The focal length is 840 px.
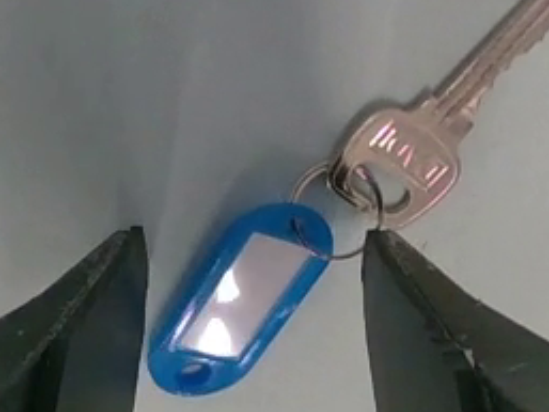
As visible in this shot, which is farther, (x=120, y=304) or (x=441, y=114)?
(x=441, y=114)

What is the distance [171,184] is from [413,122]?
4.6 cm

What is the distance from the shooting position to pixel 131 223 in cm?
15.2

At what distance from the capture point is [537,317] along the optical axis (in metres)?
0.189

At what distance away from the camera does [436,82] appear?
0.152 m

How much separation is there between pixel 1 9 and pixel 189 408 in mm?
92

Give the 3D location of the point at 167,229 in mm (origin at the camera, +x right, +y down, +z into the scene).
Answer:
(-20, 4, 155)

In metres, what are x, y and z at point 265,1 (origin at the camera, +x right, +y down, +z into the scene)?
(-0.001, -0.034, 0.137)

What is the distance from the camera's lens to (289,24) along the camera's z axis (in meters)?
0.140

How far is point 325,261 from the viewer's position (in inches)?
6.37

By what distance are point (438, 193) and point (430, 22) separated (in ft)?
0.113

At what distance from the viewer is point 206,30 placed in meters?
0.137

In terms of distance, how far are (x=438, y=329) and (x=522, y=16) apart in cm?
7.5

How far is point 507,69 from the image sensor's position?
6.07 inches

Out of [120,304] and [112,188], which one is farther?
[112,188]

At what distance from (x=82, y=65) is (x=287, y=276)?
5.7cm

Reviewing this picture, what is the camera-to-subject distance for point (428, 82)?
15.2cm

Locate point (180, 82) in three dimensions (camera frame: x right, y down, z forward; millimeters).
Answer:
(-16, -21, 141)

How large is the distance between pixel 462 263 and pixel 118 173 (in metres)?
0.074

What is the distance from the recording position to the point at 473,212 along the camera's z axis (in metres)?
0.169
